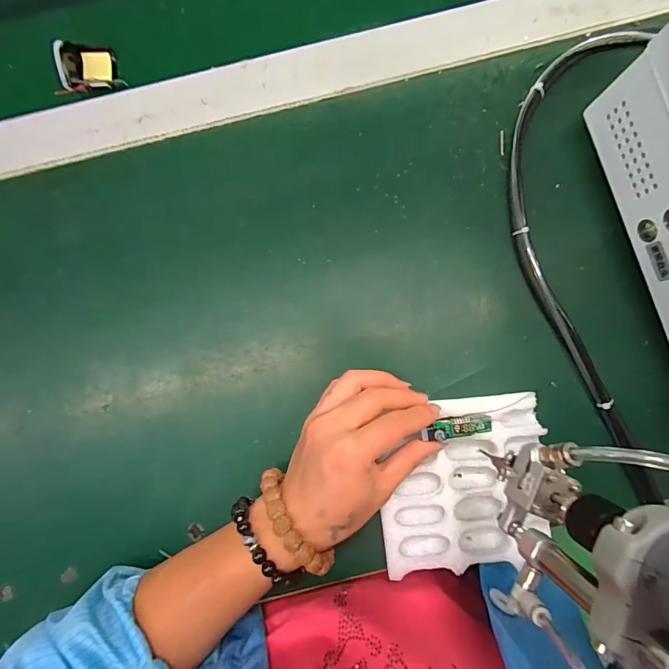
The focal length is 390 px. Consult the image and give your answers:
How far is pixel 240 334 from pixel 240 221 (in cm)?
9.5

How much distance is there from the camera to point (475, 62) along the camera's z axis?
34.3cm

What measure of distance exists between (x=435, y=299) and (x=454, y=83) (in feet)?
0.626

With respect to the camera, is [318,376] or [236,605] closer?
[236,605]

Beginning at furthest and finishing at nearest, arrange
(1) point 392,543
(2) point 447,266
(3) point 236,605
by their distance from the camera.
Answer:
(2) point 447,266, (1) point 392,543, (3) point 236,605

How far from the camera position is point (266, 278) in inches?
13.28

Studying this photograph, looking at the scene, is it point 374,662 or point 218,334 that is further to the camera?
point 218,334

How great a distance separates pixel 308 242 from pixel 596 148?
9.76 inches

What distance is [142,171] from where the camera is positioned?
1.131ft

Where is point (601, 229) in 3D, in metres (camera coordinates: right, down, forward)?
(0.225, -0.088, 0.331)

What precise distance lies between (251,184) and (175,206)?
67mm

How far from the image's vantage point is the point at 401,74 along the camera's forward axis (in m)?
0.341

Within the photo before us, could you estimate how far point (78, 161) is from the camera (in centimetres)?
34.0

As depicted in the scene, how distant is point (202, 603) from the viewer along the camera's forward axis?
25.6 cm

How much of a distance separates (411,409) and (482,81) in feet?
0.951

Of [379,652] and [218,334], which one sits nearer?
[379,652]

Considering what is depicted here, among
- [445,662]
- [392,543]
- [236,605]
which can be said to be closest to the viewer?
[445,662]

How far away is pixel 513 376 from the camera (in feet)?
1.081

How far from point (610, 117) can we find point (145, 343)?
41.0 cm

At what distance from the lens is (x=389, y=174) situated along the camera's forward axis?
1.112 ft

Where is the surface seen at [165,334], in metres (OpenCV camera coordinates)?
(-0.144, 0.000, 0.335)

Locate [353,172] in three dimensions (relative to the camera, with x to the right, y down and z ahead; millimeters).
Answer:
(16, -140, 339)

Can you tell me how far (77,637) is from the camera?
0.826 feet
